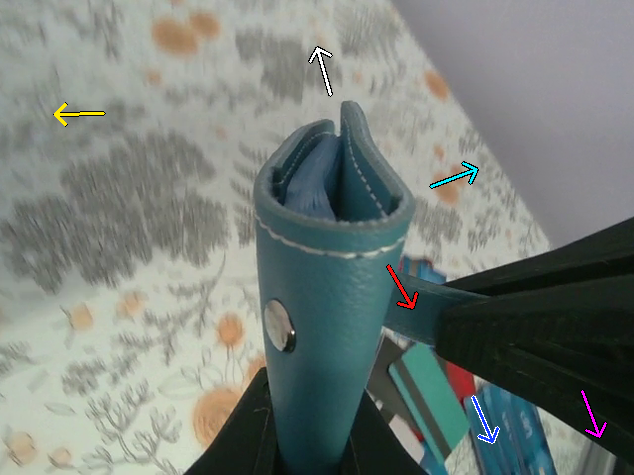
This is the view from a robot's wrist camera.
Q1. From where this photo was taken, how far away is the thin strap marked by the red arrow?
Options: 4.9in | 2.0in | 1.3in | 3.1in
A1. 4.9in

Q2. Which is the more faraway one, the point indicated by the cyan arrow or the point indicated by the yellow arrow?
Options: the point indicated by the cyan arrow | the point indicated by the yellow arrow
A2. the point indicated by the cyan arrow

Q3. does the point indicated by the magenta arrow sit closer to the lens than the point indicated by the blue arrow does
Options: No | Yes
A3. Yes

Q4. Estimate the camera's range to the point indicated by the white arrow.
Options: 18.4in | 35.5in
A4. 18.4in

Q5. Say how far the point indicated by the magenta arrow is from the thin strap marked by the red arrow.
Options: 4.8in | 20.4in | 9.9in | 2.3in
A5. 2.3in

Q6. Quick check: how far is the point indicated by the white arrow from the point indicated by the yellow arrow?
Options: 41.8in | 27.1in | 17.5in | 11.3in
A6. 11.3in

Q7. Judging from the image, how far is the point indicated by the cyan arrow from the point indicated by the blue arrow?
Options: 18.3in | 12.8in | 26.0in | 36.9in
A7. 12.8in

